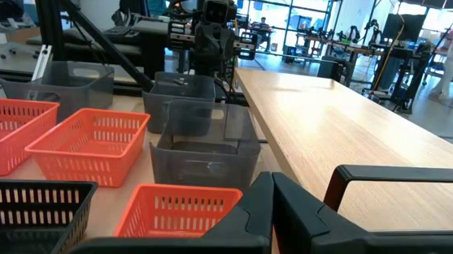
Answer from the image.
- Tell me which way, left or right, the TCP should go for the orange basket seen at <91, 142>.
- Left.
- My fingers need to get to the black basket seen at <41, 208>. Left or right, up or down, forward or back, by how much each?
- 9.0 inches to the left, 4.4 inches down and 5.3 inches forward.
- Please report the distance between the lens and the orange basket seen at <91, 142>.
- Roughly 17.9 inches from the viewpoint.
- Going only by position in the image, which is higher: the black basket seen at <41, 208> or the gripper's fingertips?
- The gripper's fingertips are higher in the image.
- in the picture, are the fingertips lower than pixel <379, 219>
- No.
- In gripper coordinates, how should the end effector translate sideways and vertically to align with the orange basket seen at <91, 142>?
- Move 11.2 inches to the left and 4.5 inches down.
